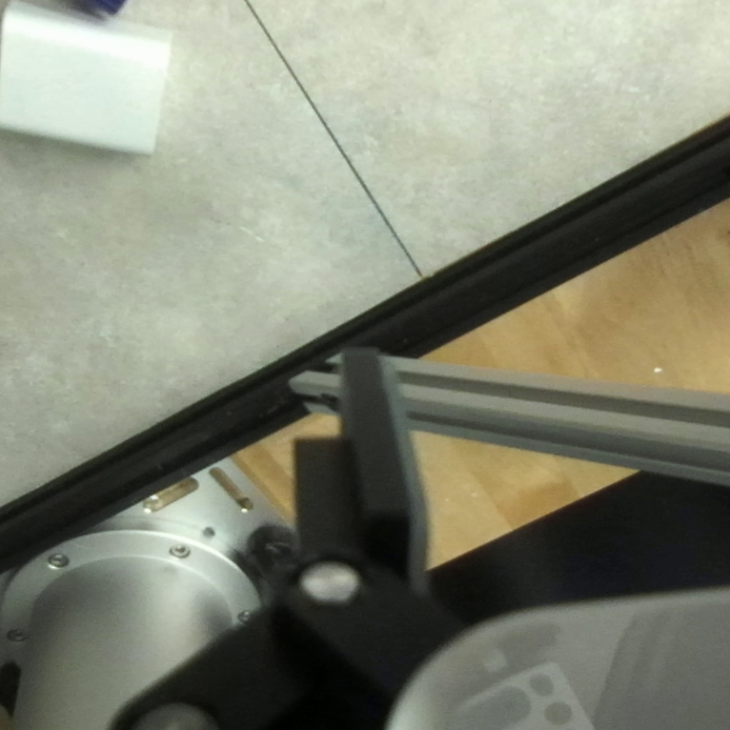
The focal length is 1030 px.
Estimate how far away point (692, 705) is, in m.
0.073
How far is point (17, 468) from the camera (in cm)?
44.4
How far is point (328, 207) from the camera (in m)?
0.385
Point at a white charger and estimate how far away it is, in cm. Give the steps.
Position in the image: (82, 66)
Edge pixels: (49, 136), (70, 15)
Span in the image = sqrt((70 - 49)^2 + (136 - 15)^2) = 123 px
True span: about 3.9 cm
Distance = focal length * true span / span in the image = 1030 * 3.9 / 123 = 32.7 cm
